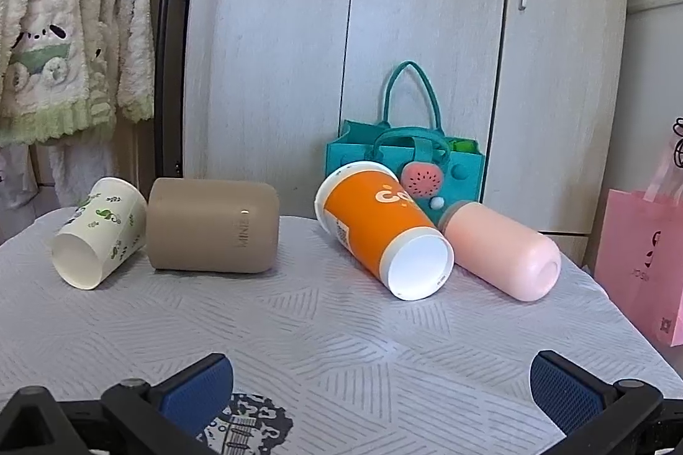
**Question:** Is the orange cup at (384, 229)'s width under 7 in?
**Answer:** yep

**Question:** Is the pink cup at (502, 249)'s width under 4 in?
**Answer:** yep

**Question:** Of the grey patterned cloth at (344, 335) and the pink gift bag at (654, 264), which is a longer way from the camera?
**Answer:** the pink gift bag

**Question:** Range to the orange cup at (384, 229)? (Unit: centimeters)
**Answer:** roughly 36.2 cm

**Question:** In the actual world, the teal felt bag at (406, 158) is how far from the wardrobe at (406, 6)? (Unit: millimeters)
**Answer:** roughly 373 mm

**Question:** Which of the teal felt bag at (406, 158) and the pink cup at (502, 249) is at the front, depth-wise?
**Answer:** the pink cup

